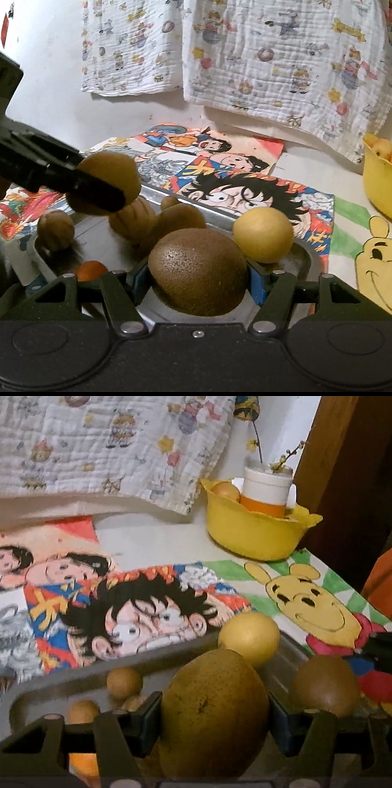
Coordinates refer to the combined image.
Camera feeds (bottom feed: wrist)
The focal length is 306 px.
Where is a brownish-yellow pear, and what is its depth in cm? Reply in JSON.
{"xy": [214, 715], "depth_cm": 11.9}
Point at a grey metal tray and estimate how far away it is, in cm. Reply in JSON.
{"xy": [19, 701], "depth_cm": 19.6}
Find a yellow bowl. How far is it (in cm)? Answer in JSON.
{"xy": [253, 531], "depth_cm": 45.3}
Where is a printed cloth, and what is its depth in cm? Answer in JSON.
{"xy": [68, 421], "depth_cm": 30.6}
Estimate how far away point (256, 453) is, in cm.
55.6
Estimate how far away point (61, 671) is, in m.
0.228
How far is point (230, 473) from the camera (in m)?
0.553
